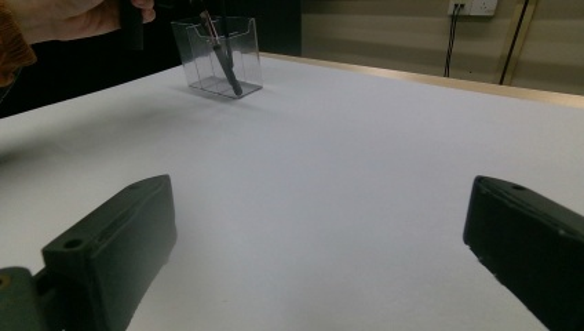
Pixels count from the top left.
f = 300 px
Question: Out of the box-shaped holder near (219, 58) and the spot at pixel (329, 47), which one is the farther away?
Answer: The spot at pixel (329, 47).

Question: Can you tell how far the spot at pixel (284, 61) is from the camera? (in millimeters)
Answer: 578 mm.

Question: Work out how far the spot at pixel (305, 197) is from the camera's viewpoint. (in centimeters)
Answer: 24.6 cm.

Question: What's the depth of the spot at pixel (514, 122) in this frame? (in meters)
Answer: 0.320 m.

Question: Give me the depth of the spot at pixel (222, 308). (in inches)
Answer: 6.8 in.

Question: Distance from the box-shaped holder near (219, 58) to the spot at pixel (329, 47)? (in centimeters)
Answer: 137.4 cm.

